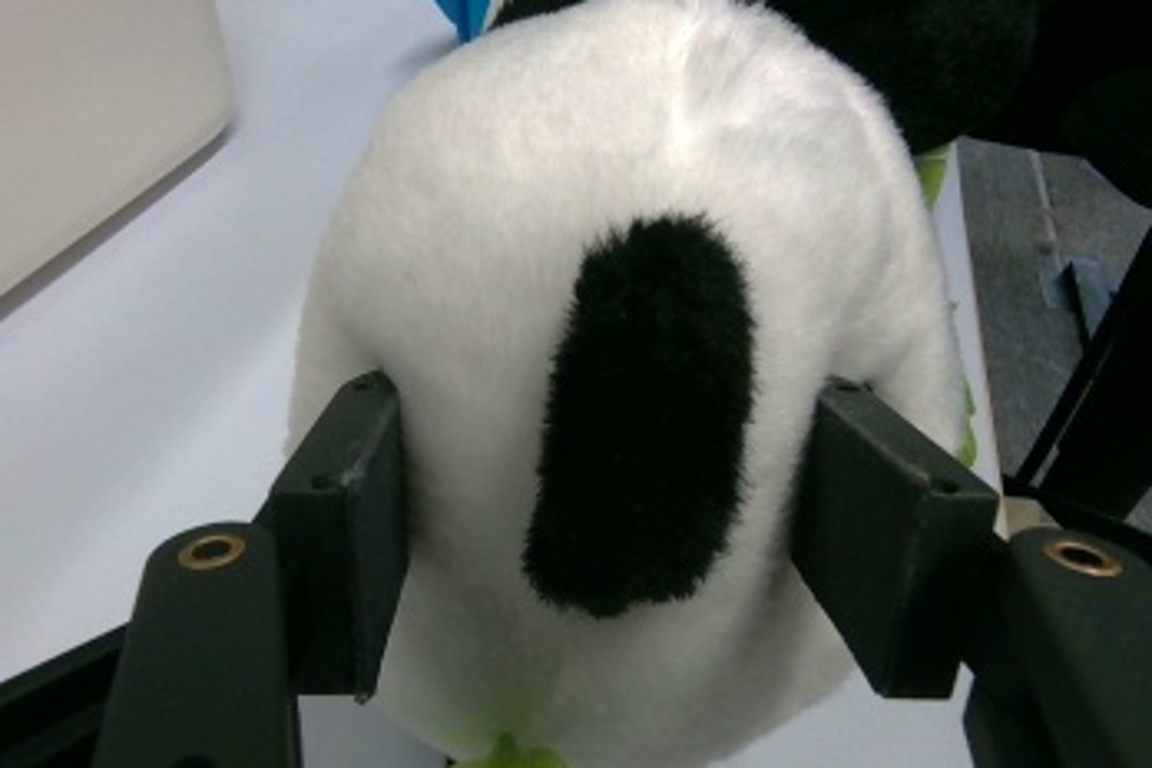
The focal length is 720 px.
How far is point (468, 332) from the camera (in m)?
0.081
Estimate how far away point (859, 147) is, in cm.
8.7
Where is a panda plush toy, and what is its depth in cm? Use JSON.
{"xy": [627, 249], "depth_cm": 7.7}
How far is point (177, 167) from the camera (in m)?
0.301
